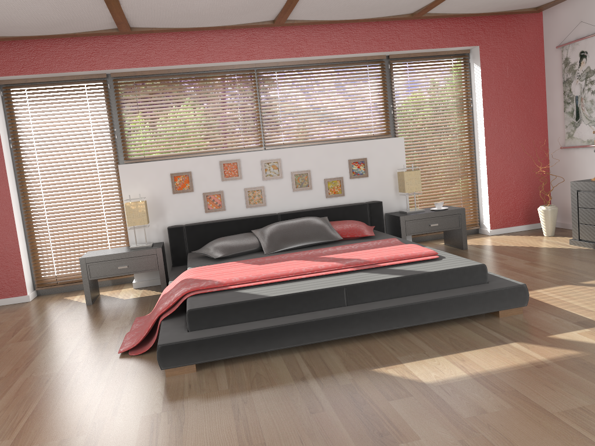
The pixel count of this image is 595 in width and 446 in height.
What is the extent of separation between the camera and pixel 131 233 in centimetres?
497

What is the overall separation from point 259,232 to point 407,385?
8.23 ft

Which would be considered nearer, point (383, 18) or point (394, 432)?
point (394, 432)

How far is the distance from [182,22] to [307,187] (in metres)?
1.93

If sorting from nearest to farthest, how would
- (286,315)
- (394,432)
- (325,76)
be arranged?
(394,432) < (286,315) < (325,76)

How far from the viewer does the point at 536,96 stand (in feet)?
19.1

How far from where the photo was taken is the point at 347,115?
18.3ft

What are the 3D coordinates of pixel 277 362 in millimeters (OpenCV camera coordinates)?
(-108, 753, 2775)

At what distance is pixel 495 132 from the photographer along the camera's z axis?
576 cm

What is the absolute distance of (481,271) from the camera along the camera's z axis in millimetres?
3202

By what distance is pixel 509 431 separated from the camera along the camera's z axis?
1.89 metres

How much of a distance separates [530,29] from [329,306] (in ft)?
14.7

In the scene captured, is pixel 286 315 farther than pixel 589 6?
No

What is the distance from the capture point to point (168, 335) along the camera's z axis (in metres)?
2.82

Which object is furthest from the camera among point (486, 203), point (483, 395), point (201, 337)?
point (486, 203)

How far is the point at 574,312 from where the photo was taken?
308 cm

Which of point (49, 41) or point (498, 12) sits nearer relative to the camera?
point (49, 41)

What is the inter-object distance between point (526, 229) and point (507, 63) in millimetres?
1878

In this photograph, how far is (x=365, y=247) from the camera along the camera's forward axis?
13.3 ft

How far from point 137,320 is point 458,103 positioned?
165 inches

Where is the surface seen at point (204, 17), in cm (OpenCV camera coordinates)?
(-77, -171, 427)

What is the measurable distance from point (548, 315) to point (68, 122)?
4.52 m

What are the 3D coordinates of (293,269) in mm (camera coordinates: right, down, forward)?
(-29, 304, 3388)
